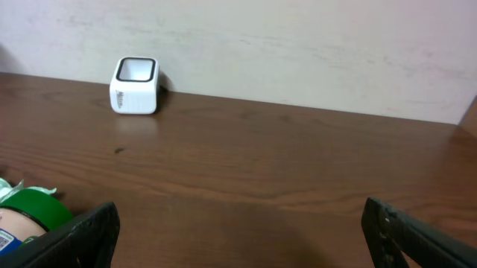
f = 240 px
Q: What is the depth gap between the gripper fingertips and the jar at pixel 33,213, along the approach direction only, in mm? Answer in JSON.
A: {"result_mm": 85}
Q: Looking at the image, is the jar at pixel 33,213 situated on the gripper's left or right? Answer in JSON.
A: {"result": "left"}
